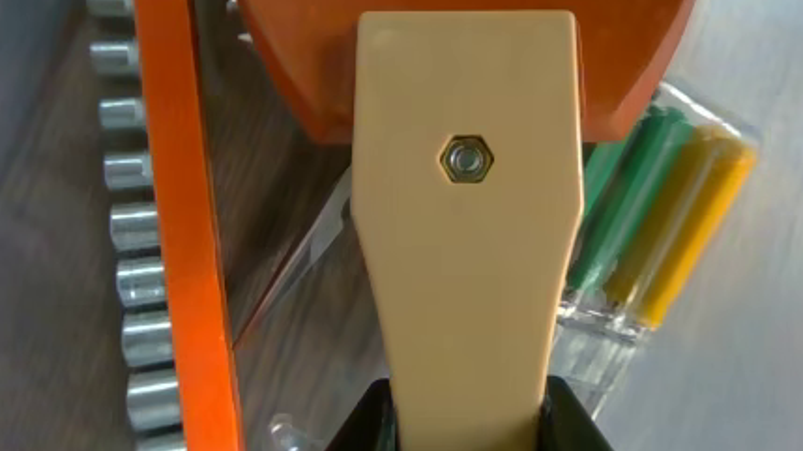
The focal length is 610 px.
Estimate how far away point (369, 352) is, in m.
0.169
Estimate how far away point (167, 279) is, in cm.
13.0
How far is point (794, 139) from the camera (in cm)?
22.7
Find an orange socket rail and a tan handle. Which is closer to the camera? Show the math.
Orange socket rail: pixel (165, 36), depth ~ 13.0 cm
Tan handle: pixel (465, 73), depth ~ 8.4 cm
Comparison: 8.4 < 13.0
Closer to the camera: tan handle
